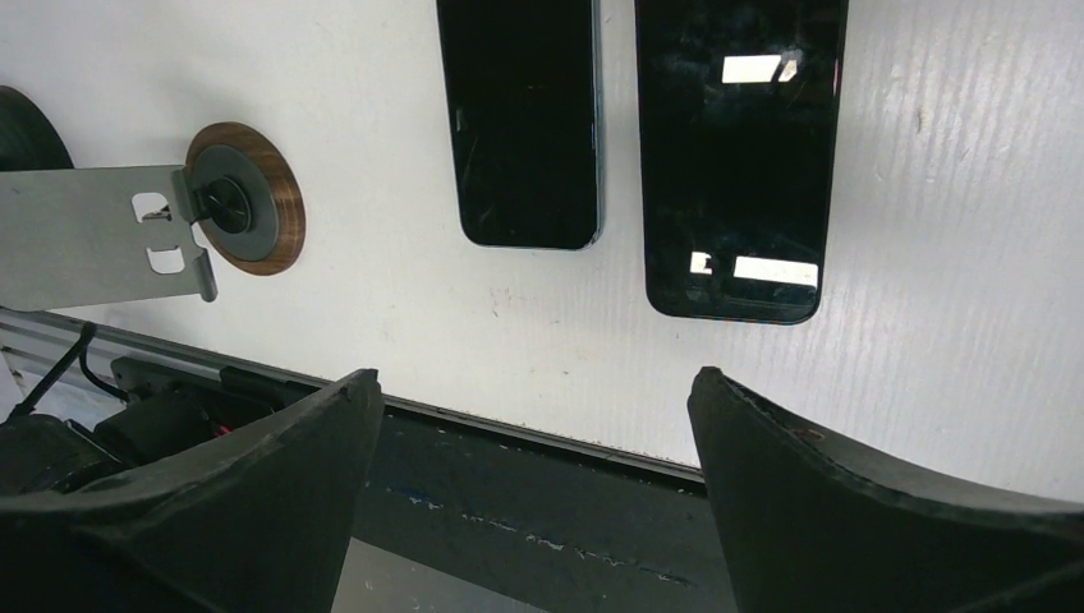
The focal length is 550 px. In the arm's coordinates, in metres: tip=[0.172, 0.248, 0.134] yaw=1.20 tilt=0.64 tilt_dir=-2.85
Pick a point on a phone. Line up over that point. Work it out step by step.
Phone: at (739, 58)
Going straight down, the gripper lands at: (648, 261)
Offset right in the image: about 0.029 m
Offset up in the image: about 0.082 m
Image right, in the arm's axes = (cos(yaw), sin(yaw)) = (cos(1.20), sin(1.20)) = (0.362, 0.932)
Image up, in the arm's axes = (-sin(yaw), cos(yaw)) = (-0.932, 0.362)
Move = offset right * image right + offset up * image up = 0.029 * (0.362, 0.932) + 0.082 * (-0.932, 0.362) = (-0.066, 0.057) m
Goal = tip + move = (0.172, 0.248) + (-0.066, 0.057) = (0.106, 0.305) m
Distance to move = sqrt((-0.066)^2 + 0.057^2) = 0.087 m
Lined up to begin with (within 0.02 m)? 0.087 >= 0.02, so no
